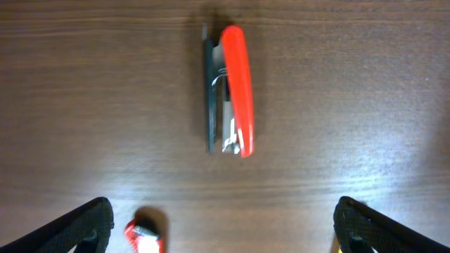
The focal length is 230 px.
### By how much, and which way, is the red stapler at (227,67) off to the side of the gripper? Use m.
right: 0.002m

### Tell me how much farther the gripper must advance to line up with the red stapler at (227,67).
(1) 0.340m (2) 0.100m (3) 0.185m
(2) 0.100m

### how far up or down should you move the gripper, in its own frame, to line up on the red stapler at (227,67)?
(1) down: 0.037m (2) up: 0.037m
(2) up: 0.037m

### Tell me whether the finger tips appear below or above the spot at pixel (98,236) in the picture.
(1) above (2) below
(1) above

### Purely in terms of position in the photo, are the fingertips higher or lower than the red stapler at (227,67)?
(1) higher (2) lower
(2) lower

